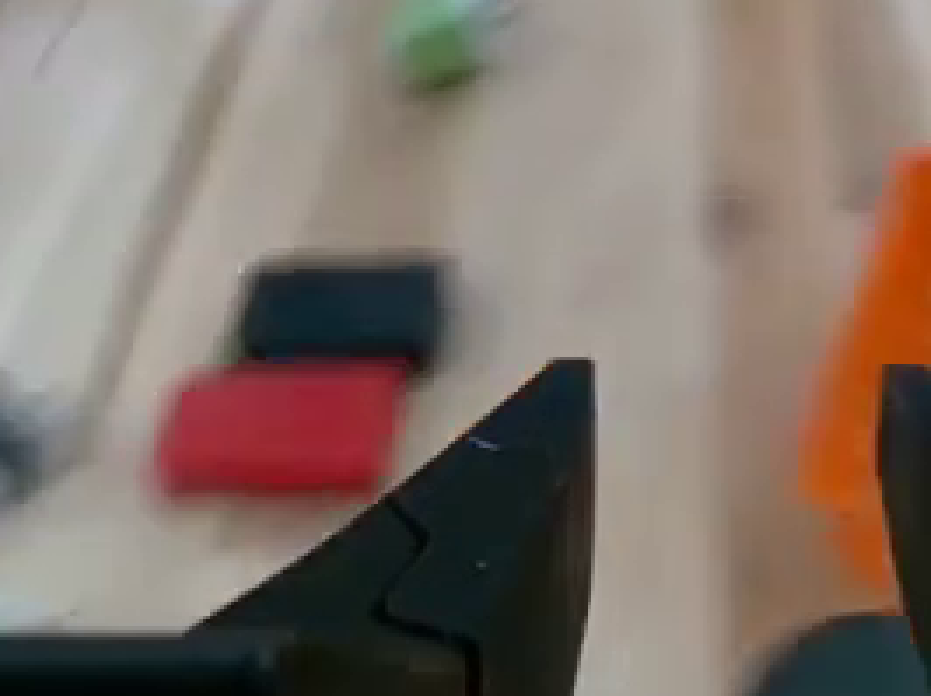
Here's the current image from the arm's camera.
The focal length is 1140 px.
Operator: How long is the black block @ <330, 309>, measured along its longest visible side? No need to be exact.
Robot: ~6 cm
